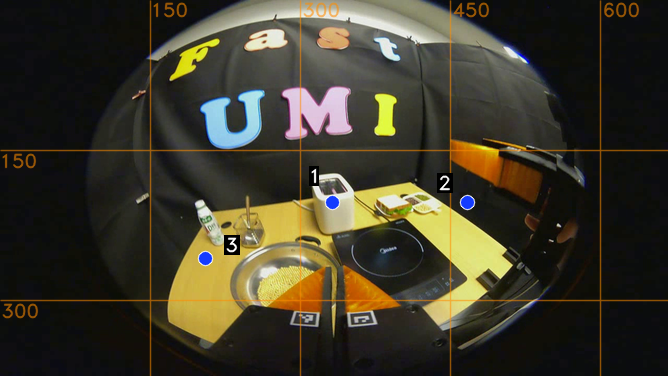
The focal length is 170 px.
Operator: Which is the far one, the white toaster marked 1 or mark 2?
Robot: mark 2
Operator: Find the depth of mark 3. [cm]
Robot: 41.6 centimeters
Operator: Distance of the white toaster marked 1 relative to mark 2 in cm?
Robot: 93.6 centimeters
